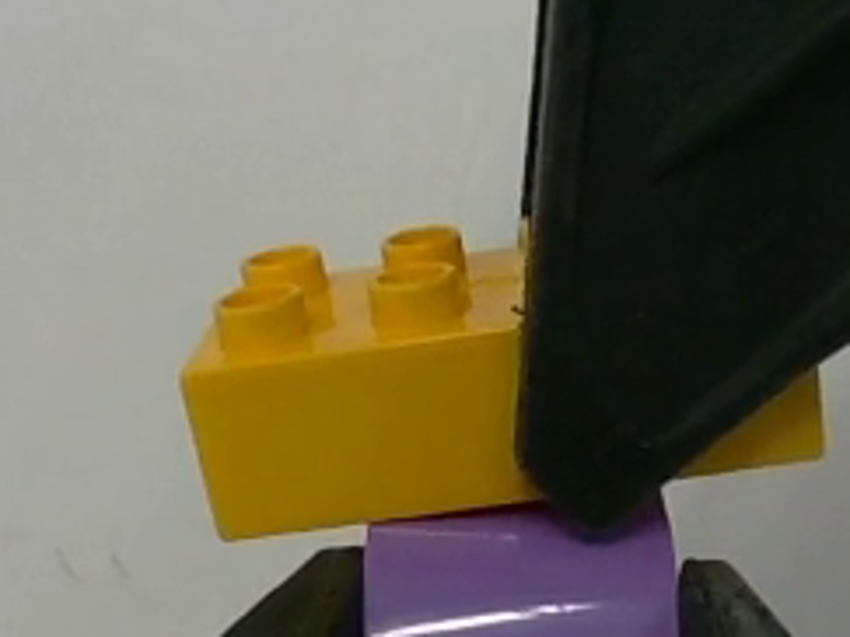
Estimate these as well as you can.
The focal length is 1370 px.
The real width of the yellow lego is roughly 3.3 centimetres.
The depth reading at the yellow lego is 13.3 centimetres.
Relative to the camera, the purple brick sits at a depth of 13.4 centimetres.
